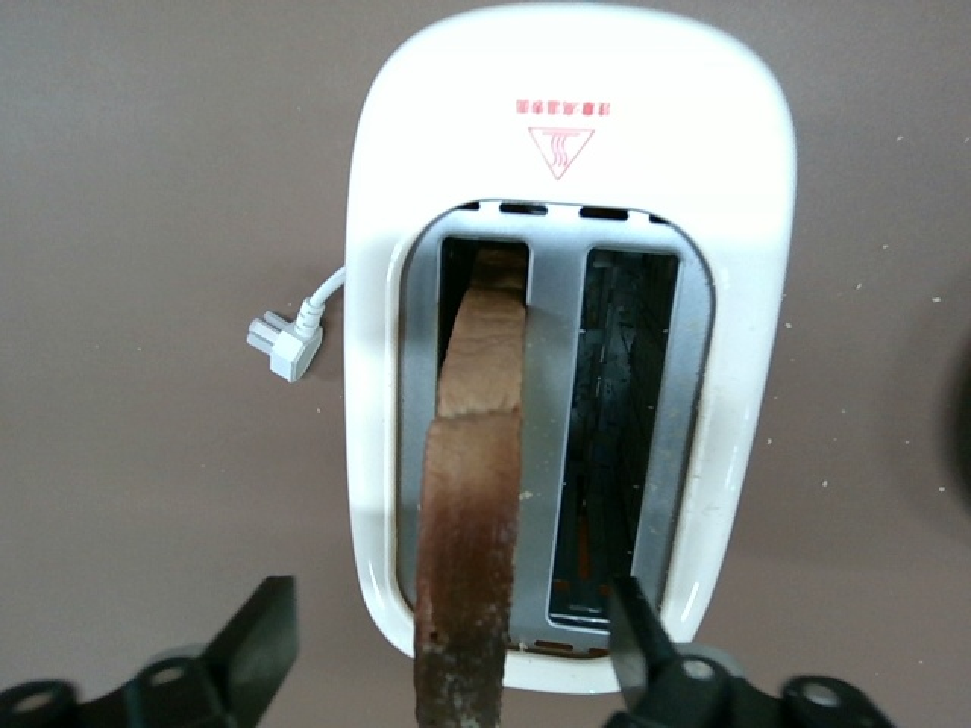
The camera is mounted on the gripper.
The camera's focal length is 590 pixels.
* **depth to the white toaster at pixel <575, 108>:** 148 millimetres
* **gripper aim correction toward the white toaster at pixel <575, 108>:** right by 32 millimetres and up by 130 millimetres
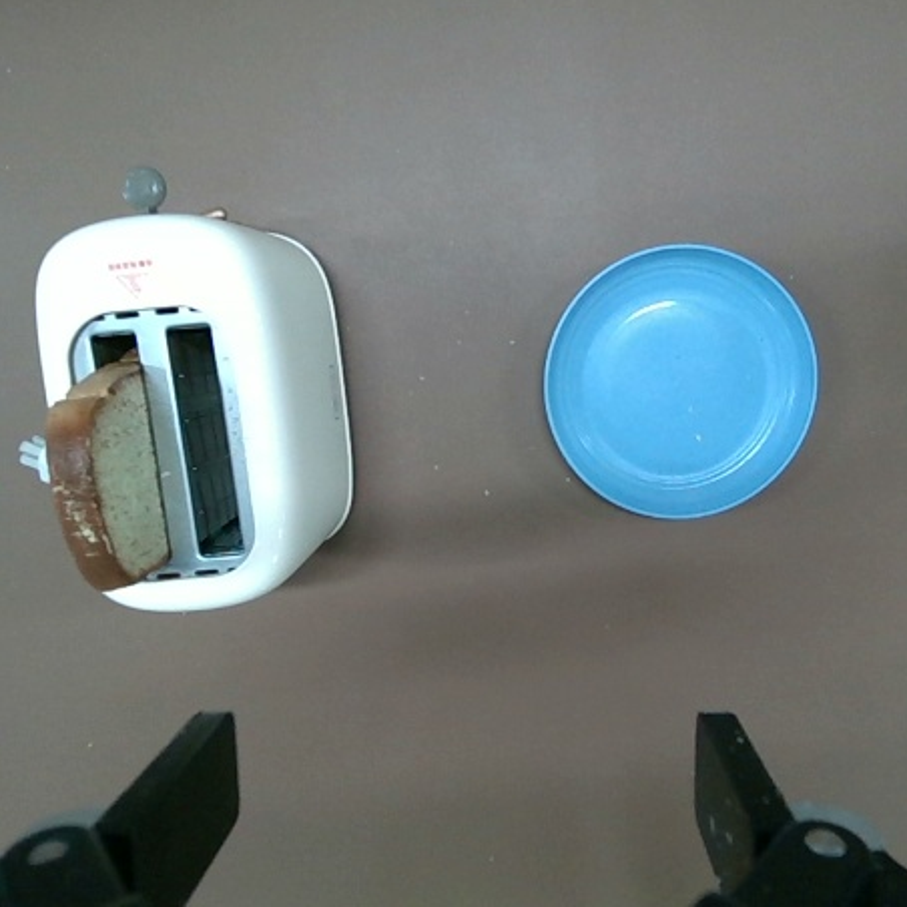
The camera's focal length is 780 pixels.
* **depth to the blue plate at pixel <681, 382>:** 579 millimetres
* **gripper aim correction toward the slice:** left by 187 millimetres and up by 24 millimetres
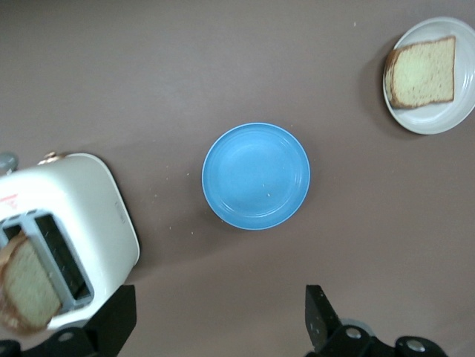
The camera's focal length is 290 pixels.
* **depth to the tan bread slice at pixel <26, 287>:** 342 millimetres
